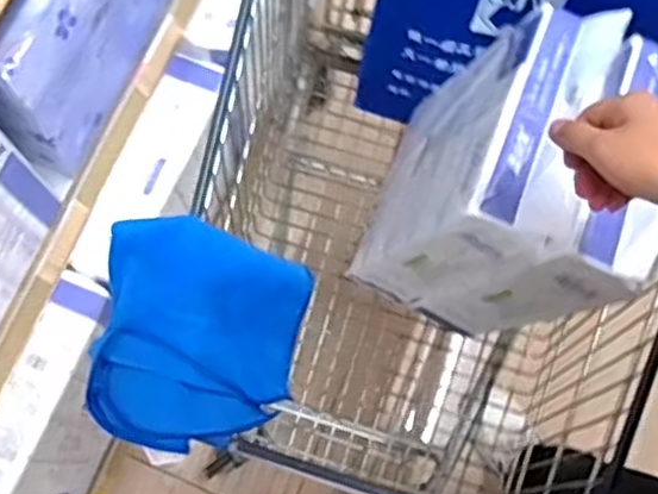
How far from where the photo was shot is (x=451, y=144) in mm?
819

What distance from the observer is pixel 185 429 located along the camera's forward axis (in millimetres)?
616

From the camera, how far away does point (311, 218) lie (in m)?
1.020

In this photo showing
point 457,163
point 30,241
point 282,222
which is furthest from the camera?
point 282,222

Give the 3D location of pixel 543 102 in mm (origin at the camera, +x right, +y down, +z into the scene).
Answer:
(206, -139, 743)

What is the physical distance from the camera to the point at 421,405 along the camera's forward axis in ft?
3.108

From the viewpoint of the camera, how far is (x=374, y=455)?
911 millimetres

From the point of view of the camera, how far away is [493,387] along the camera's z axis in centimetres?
97.7

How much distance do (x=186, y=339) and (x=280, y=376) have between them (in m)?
0.090

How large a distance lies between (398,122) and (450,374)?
35.1cm

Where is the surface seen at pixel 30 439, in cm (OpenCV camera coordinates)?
(-38.3, 24.7, 94.7)

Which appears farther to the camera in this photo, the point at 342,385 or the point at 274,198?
the point at 274,198

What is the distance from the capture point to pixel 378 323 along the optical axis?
3.190 ft

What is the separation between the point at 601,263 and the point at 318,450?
40.2cm

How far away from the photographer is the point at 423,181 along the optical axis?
0.845 meters

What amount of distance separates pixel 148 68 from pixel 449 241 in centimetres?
49.2

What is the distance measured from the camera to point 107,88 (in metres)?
0.921

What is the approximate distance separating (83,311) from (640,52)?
2.399ft

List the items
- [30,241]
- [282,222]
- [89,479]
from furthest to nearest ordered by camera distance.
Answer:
[89,479] > [282,222] > [30,241]

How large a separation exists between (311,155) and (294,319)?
43.6 cm

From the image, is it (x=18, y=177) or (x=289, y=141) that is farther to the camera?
(x=289, y=141)

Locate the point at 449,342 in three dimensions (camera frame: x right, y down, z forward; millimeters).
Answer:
(152, 121, 970)
